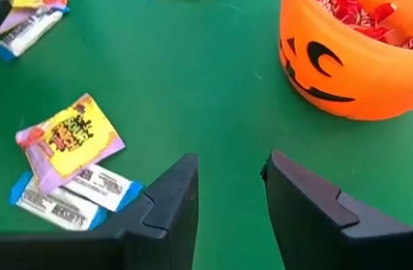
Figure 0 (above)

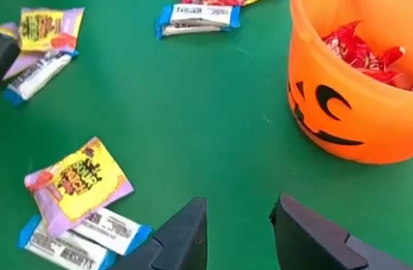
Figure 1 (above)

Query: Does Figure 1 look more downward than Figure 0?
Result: no
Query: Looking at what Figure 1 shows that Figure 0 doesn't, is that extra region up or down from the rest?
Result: up
